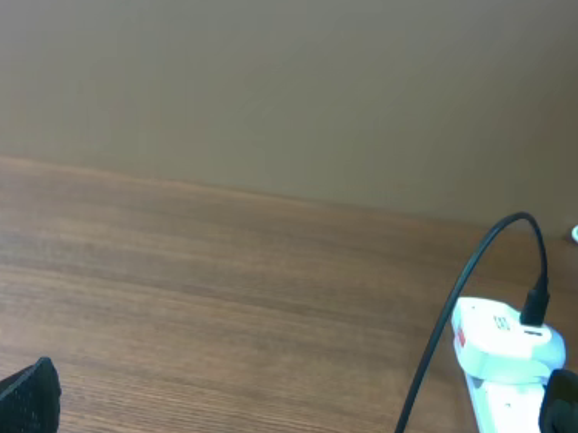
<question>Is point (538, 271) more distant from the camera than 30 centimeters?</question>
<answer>Yes.</answer>
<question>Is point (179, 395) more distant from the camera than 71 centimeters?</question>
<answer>No.</answer>
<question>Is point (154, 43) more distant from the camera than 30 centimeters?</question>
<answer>Yes.</answer>
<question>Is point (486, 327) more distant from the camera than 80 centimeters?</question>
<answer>No.</answer>
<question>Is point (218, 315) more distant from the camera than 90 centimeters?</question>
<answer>No.</answer>
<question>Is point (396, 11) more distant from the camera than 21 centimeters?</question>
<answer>Yes.</answer>
